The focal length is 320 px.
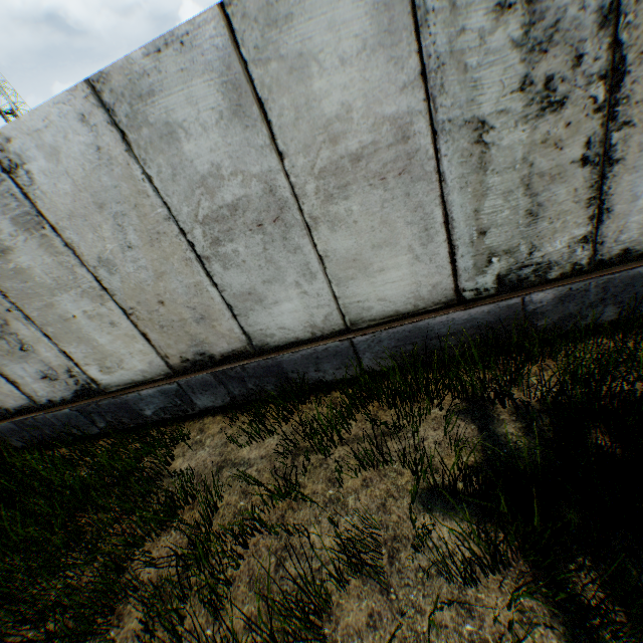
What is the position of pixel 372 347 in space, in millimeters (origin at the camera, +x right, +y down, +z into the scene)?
(596, 301, 3777)

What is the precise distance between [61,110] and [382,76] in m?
2.59

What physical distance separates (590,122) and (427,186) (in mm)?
1234

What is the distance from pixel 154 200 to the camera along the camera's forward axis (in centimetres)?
301

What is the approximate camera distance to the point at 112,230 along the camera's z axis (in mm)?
3201

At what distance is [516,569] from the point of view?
224 centimetres

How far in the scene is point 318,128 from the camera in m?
2.59

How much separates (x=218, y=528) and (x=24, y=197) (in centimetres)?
375

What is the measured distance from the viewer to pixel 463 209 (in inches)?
113

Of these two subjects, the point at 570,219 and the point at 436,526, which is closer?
the point at 436,526

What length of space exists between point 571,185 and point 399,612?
3.59m

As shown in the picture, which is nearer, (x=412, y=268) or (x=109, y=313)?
(x=412, y=268)

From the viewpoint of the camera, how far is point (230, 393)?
439 centimetres

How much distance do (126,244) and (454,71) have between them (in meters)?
3.27

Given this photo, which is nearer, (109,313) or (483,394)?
(483,394)

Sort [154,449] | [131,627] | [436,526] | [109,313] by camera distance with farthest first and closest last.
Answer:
[154,449] → [109,313] → [131,627] → [436,526]

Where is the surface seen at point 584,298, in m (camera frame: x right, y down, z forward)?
(2.66, -0.23, 3.25)

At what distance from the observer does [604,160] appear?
2594 millimetres

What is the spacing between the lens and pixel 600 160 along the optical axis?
2594 mm

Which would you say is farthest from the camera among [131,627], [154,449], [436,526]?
[154,449]

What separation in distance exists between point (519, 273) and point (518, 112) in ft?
4.66

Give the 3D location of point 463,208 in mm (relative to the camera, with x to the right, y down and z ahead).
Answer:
(1270, -1009, 2871)

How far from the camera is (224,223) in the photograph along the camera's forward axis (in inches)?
122
